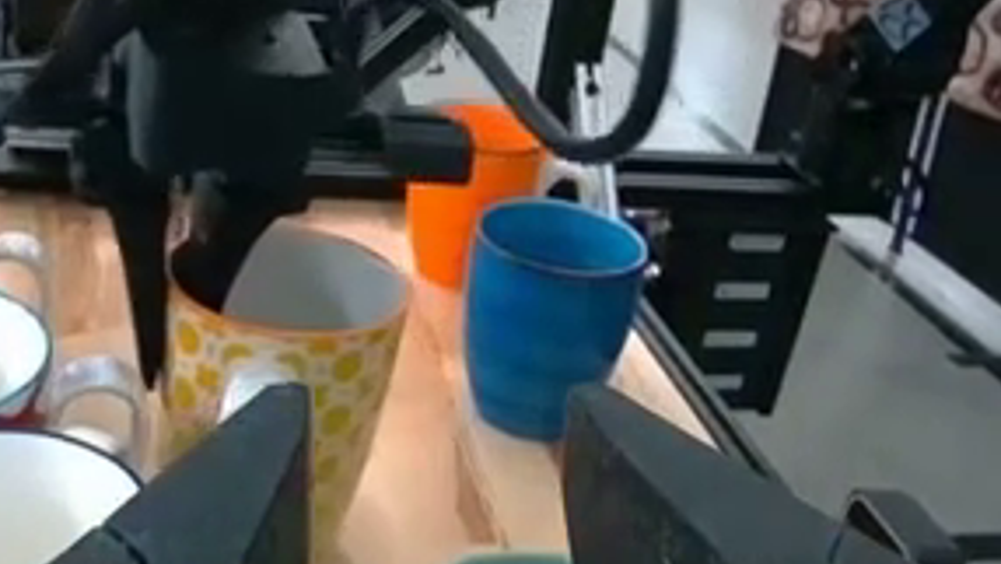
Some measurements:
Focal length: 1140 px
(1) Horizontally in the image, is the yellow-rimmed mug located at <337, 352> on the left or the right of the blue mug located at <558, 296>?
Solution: left
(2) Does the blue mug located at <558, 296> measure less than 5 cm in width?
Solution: no
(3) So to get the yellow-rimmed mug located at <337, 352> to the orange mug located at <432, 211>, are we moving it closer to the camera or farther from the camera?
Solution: farther
